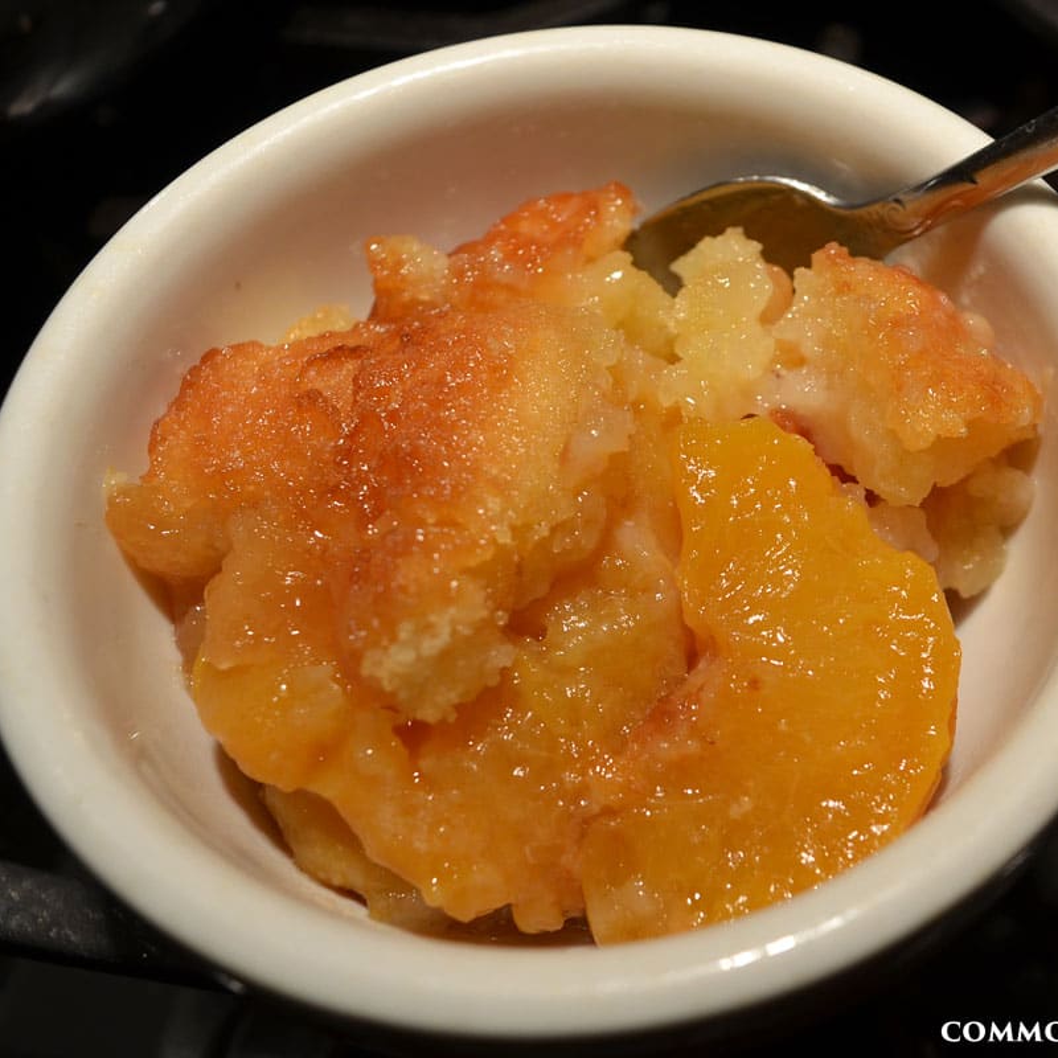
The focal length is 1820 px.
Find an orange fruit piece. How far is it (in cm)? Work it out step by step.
Pixel: (775, 694)
Edge pixels: (704, 923), (828, 471)
Size in pixels = √((828 - 704)² + (923 - 471)²) = 469 px
Actual size ≈ 4.8 cm
Distance = focal length · actual size / size in pixels = 1820 · 4.8 / 469 = 18.6 cm
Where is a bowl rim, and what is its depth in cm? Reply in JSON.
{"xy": [616, 968], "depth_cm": 16.2}
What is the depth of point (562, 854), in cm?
18.7
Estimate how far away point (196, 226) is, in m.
0.220
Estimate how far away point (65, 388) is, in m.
0.206
